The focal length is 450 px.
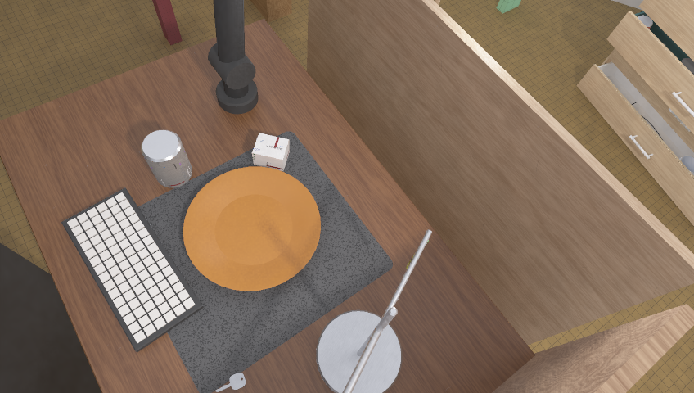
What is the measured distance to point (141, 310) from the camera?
806mm

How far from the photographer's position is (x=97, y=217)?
0.877 m

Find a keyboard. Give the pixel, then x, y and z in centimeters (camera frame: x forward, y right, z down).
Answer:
(132, 268), at (83.8, -39.8, 13.4)

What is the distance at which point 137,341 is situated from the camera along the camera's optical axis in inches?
30.78

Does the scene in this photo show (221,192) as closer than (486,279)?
Yes

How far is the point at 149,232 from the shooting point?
34.49 inches

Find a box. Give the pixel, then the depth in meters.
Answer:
[271, 151], 0.944 meters

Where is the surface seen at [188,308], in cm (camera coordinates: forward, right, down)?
(81.6, -28.5, 20.1)

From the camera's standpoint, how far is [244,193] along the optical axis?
94.3 cm

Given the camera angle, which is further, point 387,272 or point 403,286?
point 387,272

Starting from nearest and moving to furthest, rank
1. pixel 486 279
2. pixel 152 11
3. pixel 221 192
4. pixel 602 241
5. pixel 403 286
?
1. pixel 403 286
2. pixel 602 241
3. pixel 221 192
4. pixel 486 279
5. pixel 152 11

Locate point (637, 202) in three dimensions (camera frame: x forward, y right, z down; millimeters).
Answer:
(698, 449, 9)

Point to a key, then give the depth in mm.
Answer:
(234,382), 780 mm

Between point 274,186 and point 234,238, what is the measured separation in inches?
5.42

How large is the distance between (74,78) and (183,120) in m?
1.326

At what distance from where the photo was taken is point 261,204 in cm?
93.7

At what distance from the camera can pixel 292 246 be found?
0.898m

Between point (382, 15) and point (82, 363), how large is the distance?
1.317 m

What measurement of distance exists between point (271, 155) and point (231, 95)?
0.613 ft

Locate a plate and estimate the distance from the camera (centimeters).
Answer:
(251, 228), 91.1 centimeters

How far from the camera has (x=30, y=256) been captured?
1619 mm
